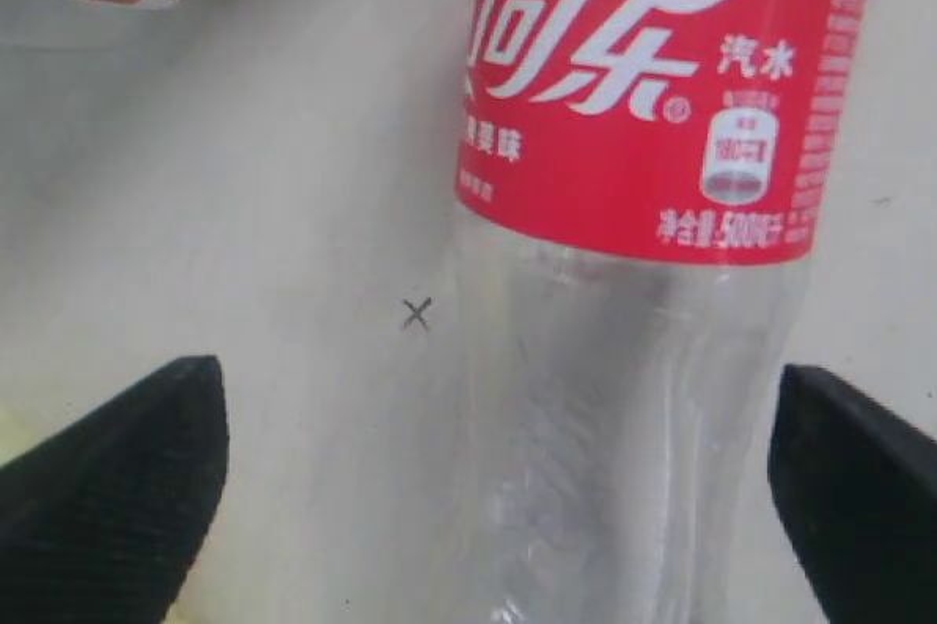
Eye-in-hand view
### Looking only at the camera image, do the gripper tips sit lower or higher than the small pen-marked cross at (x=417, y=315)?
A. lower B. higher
A.

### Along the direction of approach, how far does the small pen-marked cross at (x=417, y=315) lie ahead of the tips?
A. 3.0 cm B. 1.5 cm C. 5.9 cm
C.

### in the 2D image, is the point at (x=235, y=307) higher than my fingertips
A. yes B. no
A.

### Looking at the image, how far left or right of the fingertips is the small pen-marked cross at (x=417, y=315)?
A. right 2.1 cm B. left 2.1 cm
B.

